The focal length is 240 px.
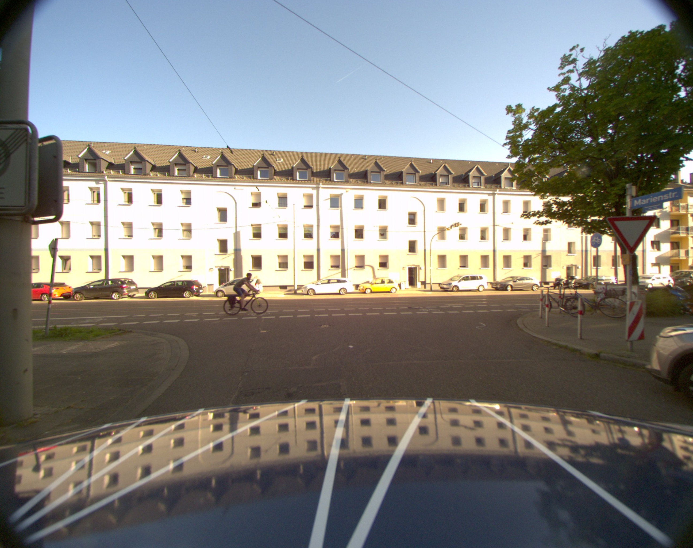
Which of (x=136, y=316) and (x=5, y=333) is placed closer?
(x=5, y=333)

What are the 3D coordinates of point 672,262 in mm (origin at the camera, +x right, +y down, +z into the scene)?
(41103, -1855, 30798)

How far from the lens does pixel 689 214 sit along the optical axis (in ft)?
99.7

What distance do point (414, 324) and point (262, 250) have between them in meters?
19.3

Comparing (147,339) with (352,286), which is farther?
(352,286)

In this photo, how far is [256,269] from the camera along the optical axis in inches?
952

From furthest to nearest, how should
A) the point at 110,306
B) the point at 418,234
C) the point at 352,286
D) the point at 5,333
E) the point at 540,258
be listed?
1. the point at 540,258
2. the point at 418,234
3. the point at 352,286
4. the point at 110,306
5. the point at 5,333

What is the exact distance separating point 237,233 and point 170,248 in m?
6.13

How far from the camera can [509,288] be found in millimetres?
23132

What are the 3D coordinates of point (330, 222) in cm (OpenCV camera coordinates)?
(-174, -550, 2462)

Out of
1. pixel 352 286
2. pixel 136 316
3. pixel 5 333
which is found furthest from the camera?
pixel 352 286

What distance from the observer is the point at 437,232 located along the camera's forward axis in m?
26.0

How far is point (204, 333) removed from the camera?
756cm

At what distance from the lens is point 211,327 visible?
8.34 m

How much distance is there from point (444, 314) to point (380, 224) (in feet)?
54.2

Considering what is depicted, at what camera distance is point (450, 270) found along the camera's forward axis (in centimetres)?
2625

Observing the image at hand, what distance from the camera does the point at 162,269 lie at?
23120mm

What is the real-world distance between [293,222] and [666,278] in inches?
1540

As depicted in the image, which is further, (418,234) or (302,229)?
(418,234)

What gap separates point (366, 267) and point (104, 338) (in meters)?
20.4

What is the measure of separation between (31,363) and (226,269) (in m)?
20.0

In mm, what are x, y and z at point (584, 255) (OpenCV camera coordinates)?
(27514, -2403, 28302)

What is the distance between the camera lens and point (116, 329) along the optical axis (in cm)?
838
